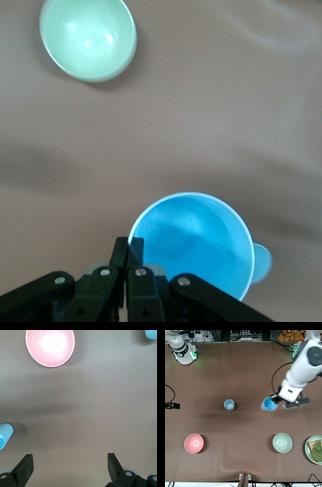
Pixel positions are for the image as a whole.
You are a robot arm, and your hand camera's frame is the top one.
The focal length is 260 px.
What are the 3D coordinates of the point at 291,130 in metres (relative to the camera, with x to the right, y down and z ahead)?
(0.228, -0.055, 0.469)

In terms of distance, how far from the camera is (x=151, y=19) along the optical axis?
41.4cm

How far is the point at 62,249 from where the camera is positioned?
0.422 m

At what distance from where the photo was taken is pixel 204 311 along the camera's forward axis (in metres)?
0.095

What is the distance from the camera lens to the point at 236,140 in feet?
1.489

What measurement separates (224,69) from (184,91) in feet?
0.256

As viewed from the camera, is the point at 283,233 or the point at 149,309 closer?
the point at 149,309

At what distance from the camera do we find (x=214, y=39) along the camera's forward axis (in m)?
0.432

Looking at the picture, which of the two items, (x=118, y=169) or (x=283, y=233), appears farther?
(x=283, y=233)

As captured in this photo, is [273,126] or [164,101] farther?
[273,126]

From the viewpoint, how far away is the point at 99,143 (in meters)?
0.419

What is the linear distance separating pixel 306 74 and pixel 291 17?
0.099 metres

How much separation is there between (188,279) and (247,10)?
1.516ft

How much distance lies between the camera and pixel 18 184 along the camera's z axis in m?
0.404

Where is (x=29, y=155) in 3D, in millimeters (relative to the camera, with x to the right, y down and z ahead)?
(-211, -8, 403)

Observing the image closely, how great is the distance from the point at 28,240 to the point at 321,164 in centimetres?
52.8

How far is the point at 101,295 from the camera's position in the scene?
94 millimetres
